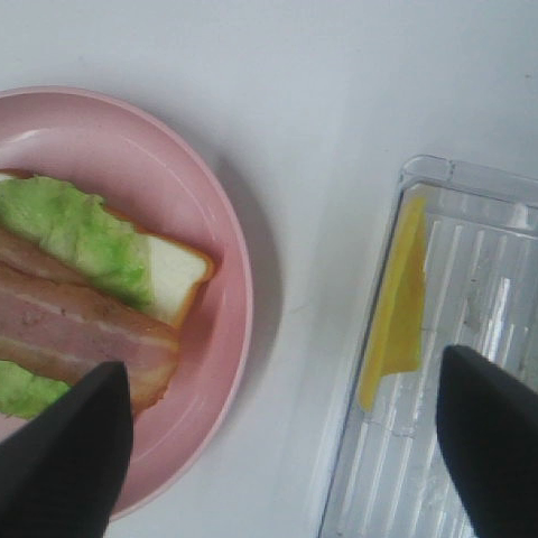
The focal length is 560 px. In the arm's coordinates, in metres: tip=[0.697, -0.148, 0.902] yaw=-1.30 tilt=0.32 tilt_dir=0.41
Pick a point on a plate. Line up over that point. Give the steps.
Plate: pixel (83, 137)
Where the gripper would land: (280, 293)
Error right in the image ≈ -0.101 m
Error up in the image ≈ 0.079 m
Image right, in the arm's axes = (cos(yaw), sin(yaw)) = (cos(-1.30), sin(-1.30)) = (0.267, -0.964)
Image up, in the arm's axes = (-sin(yaw), cos(yaw)) = (0.964, 0.267)
Move = error right × image right + error up × image up = -0.101 × (0.267, -0.964) + 0.079 × (0.964, 0.267) = (0.049, 0.118) m
Goal = tip + move = (0.697, -0.148) + (0.049, 0.118) = (0.746, -0.030) m
Length of the move = √(0.049² + 0.118²) = 0.128 m
Lined up before the move (within 0.02 m)? 0.128 ≥ 0.02, so no
